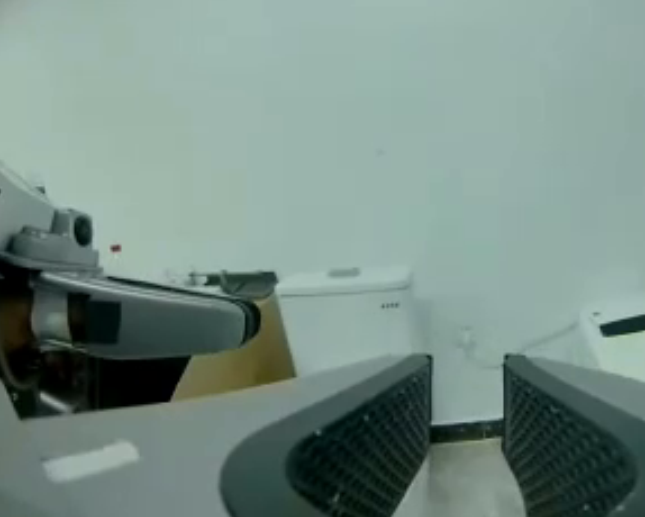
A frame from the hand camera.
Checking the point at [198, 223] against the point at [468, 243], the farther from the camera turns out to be the point at [198, 223].
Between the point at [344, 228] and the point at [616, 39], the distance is 1.037 m.
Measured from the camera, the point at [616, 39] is 0.601 m away.
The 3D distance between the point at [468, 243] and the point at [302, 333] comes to 0.520 m.
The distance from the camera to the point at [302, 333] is 0.927 m.
